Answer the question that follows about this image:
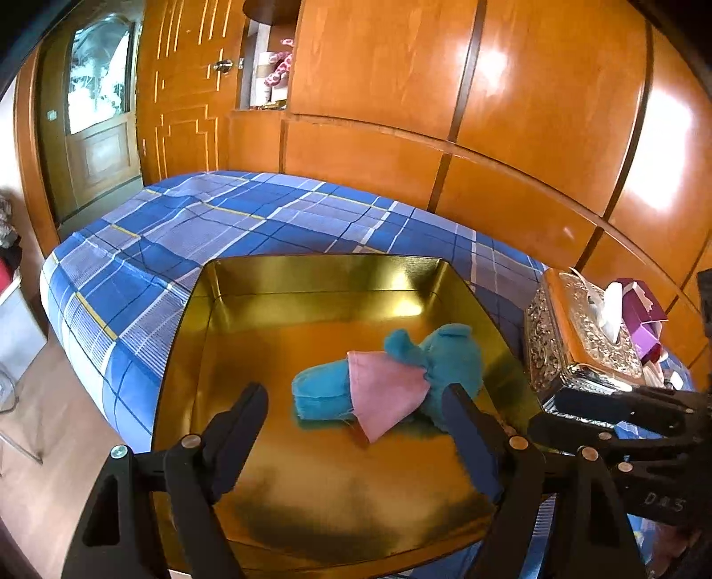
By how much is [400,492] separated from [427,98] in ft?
1.983

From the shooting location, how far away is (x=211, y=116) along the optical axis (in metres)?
0.887

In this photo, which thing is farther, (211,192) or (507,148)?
(211,192)

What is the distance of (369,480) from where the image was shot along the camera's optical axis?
17.4 centimetres

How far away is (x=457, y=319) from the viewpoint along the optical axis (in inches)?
11.40

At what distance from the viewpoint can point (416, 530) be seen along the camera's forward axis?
147 mm

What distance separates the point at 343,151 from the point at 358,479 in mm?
598

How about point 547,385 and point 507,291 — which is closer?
point 547,385

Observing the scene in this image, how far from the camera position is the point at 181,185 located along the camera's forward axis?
524mm

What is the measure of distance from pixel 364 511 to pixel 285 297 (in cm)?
22.5

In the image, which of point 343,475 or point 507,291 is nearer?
point 343,475

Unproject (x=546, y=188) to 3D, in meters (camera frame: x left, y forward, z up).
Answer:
(-0.390, 0.412, 0.249)

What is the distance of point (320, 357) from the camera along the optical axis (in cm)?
24.8

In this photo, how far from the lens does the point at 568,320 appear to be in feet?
0.646

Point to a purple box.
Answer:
(641, 312)

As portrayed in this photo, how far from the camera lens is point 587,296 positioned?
211mm

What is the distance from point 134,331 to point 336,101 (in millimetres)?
565

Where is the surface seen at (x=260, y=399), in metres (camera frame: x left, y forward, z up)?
(0.035, 0.096, -0.033)
